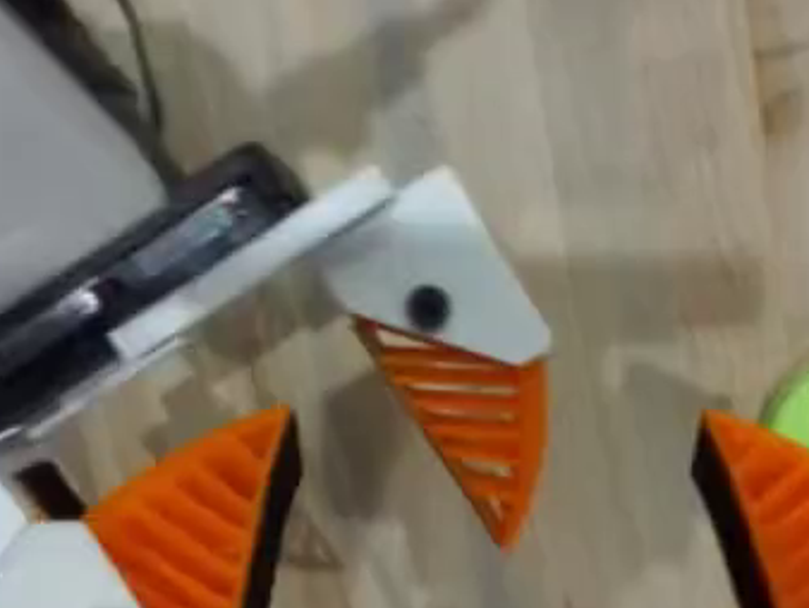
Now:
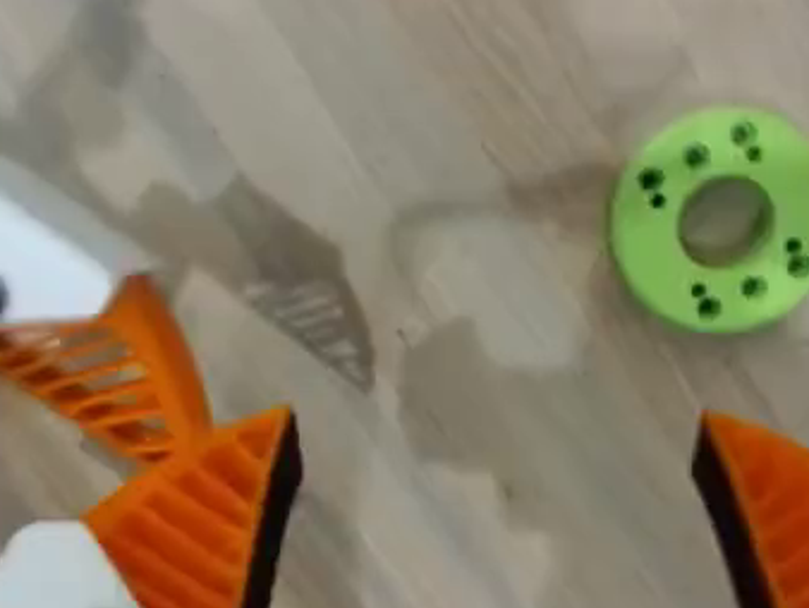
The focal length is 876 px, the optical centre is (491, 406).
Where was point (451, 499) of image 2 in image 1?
[515, 601]
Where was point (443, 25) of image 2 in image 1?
[695, 187]
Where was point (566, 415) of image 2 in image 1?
[652, 563]
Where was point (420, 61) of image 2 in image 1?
[661, 208]
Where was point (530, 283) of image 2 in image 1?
[671, 436]
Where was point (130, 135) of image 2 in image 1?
[366, 157]
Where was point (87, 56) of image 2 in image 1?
[359, 70]
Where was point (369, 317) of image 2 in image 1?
hidden
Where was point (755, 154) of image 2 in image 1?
out of view
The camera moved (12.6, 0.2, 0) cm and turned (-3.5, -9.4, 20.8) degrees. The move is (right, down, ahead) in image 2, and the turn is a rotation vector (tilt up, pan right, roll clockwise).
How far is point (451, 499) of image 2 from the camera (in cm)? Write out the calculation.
Match in image 1: (515, 601)
Lens distortion: small
Corrected for the turn = (515, 601) rotated by (3.5, 9.4, -20.8) degrees = (716, 503)
Disparity in x = 716 - 451 = 265 px
Pixels from centre = 716 - 491 = 225 px
Depth = (focal length · move right - pixels from centre · move ahead) / disparity = (876 · 12.6 - 225 · 0) / 265 = (11037.6 - 0) / 265 = 11037.6 / 265 = 41.7 cm
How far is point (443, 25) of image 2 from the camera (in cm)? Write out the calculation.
Match in image 1: (695, 187)
Lens distortion: small
Corrected for the turn = (695, 187) rotated by (3.5, 9.4, -20.8) degrees = (747, 29)
Disparity in x = 747 - 443 = 304 px
Pixels from centre = 747 - 491 = 256 px
Depth = (focal length · move right - pixels from centre · move ahead) / disparity = (876 · 12.6 - 256 · 0) / 304 = (11037.6 - 0) / 304 = 11037.6 / 304 = 36.3 cm
